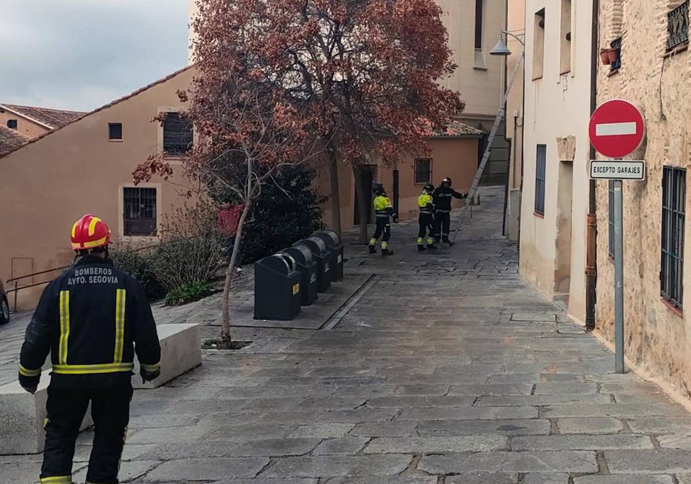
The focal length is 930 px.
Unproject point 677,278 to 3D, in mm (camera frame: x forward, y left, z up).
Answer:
(8461, -3035, -334)

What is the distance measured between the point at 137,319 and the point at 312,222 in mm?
16239

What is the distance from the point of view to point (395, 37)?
752 inches

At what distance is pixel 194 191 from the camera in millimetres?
21359

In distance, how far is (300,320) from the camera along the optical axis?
1370 cm

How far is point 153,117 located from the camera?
2034 cm

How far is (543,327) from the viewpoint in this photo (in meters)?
12.9

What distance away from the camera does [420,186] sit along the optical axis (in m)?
32.1

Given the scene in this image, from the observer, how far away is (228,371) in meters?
10.3

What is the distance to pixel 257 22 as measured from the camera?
741 inches

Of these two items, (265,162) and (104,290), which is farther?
(265,162)

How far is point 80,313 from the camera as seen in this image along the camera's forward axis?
5.28 meters

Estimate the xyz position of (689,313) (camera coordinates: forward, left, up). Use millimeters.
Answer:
(7926, -2946, -614)

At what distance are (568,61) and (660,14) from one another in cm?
587

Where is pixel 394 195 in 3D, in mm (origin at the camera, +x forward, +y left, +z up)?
(30109, -1583, 1527)

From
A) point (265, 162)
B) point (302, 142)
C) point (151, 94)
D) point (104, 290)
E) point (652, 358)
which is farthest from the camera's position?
point (151, 94)

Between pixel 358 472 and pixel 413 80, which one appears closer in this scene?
pixel 358 472

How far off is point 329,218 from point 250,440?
19212 millimetres

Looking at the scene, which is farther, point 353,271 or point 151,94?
point 151,94

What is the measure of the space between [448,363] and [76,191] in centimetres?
1580

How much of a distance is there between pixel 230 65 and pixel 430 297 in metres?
6.29

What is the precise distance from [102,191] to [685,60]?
18142 mm

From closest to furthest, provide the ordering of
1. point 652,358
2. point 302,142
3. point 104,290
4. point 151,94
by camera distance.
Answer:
point 104,290 → point 652,358 → point 302,142 → point 151,94
